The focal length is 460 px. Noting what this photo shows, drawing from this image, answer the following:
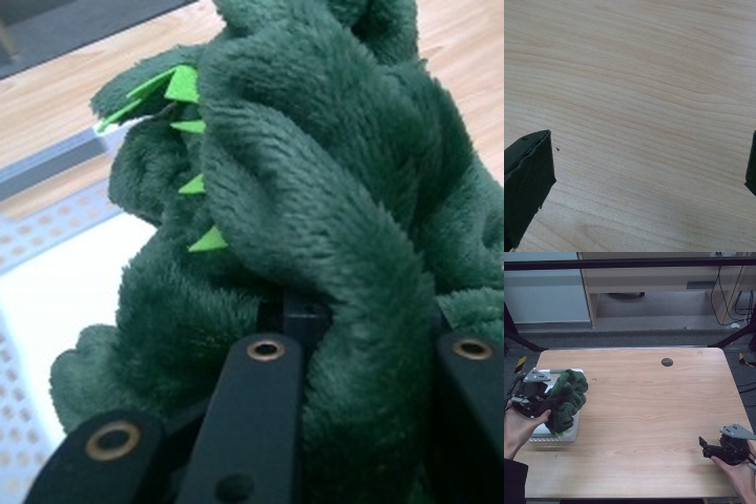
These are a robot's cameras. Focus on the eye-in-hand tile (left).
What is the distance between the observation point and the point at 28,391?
29.8 centimetres

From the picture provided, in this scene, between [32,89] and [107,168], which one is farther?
[32,89]

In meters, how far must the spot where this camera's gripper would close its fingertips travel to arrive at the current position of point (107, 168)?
0.247

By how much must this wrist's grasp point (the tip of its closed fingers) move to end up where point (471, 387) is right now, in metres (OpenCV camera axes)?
(0.010, 0.011, -0.051)

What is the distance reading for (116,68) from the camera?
0.432 meters

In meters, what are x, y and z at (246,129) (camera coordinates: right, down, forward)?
(-0.001, -0.019, 0.070)

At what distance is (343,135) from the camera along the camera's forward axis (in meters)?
0.070

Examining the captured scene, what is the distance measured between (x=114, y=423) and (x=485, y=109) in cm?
39.9

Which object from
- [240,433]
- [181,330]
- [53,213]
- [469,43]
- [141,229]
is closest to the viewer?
[240,433]

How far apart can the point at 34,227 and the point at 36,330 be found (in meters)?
0.070

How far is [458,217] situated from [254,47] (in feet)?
0.173

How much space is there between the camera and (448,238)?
0.299 feet

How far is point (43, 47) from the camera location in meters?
1.333

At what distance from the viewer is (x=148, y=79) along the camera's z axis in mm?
121

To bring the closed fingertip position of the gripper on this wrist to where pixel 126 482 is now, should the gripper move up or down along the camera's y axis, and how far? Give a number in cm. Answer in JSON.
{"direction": "down", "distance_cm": 1.8}

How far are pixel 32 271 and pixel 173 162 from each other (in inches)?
10.16

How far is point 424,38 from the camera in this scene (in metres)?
0.411

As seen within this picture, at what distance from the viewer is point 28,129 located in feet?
1.348

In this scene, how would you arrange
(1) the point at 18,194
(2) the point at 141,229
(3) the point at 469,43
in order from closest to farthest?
(1) the point at 18,194 → (2) the point at 141,229 → (3) the point at 469,43

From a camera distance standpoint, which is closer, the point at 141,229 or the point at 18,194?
the point at 18,194

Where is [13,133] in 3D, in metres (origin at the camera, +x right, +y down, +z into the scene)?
(-0.203, -0.102, 0.411)

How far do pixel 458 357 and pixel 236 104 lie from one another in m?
0.053

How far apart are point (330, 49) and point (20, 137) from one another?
0.404 metres

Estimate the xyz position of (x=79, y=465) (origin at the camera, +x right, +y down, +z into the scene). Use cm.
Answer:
(-2.0, 2.5, 5.5)

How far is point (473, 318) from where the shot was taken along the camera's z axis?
3.47 inches

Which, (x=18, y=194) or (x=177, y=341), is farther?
(x=18, y=194)

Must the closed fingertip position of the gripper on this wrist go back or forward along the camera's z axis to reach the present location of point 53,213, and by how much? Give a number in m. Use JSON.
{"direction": "forward", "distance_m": 0.213}
